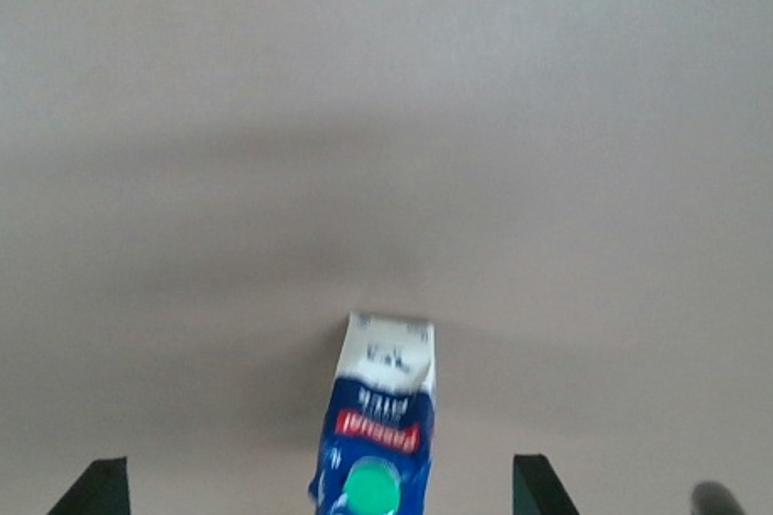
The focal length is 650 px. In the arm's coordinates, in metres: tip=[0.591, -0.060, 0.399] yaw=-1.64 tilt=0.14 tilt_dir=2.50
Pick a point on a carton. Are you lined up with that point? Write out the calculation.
Carton: pixel (376, 460)
Where the gripper would land: (381, 191)
Gap right in the image: about 0.002 m
Gap up in the image: about -0.135 m
Image right, in the arm's axes = (cos(yaw), sin(yaw)) = (cos(-1.64), sin(-1.64)) = (-0.069, -0.998)
Image up, in the arm's axes = (-sin(yaw), cos(yaw)) = (0.998, -0.069)
Move = gap right * image right + gap up * image up = 0.002 * (-0.069, -0.998) + (-0.135) * (0.998, -0.069) = (-0.135, 0.007) m
Target = tip + move = (0.591, -0.060) + (-0.135, 0.007) = (0.456, -0.053) m
Distance to move = sqrt((-0.135)^2 + 0.007^2) = 0.135 m
Lined up (within 0.02 m)? 0.135 >= 0.02, so no
